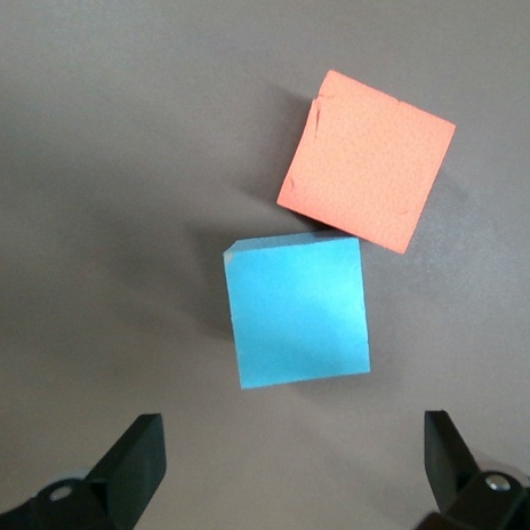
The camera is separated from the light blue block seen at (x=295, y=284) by 191 mm.
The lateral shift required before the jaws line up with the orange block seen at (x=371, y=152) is 31 mm to the right.
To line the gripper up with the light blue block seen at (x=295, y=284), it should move 2 mm to the left and 44 mm up.
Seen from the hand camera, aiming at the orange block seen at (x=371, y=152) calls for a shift up.
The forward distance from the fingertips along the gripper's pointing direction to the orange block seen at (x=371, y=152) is 33 mm.
